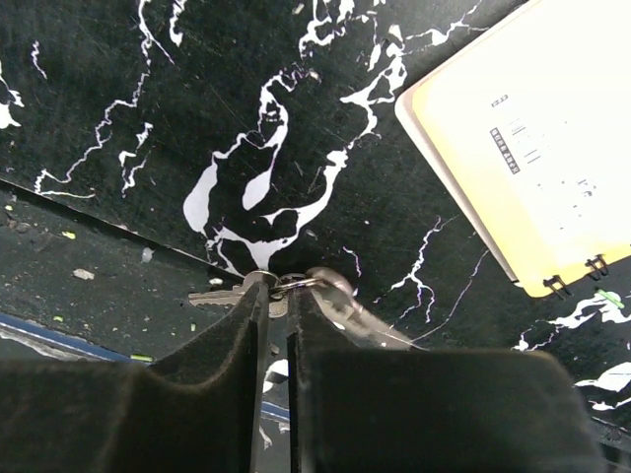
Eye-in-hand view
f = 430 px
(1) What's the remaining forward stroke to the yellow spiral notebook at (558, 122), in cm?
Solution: 0.8 cm.
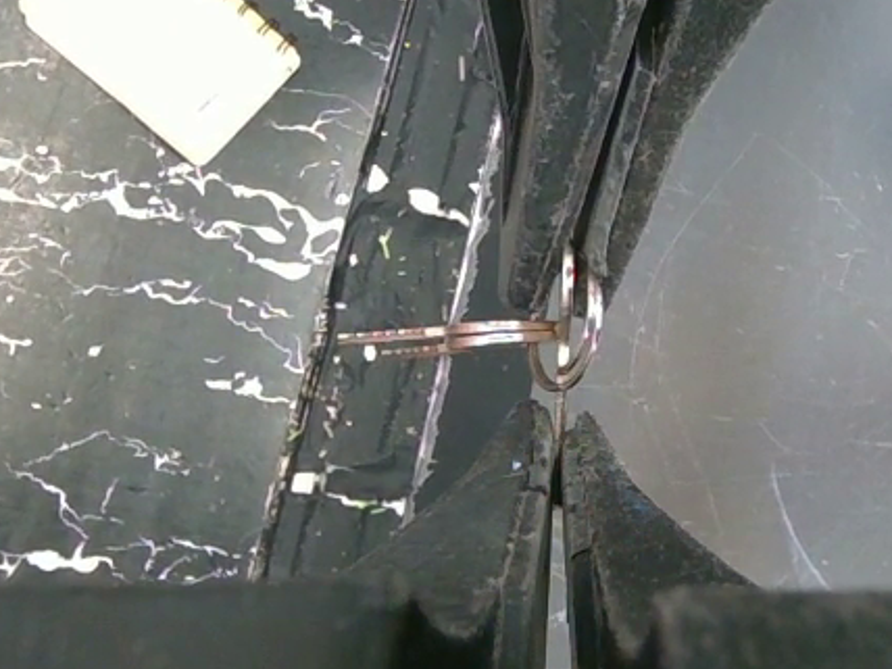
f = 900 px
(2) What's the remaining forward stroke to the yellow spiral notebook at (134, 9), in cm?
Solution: 31.0 cm.
